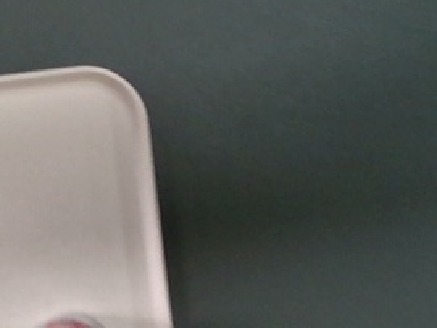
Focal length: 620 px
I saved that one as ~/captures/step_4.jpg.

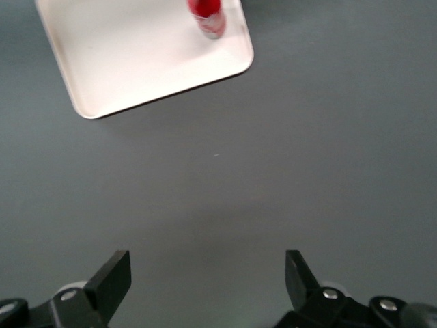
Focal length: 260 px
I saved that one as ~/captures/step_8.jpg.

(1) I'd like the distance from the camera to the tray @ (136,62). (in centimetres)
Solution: 52.3
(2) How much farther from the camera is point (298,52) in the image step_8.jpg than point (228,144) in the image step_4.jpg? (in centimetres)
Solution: 12.8
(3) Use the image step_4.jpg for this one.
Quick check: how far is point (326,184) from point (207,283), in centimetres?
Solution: 9.0
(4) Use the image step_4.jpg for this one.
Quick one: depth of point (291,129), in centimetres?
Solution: 37.8
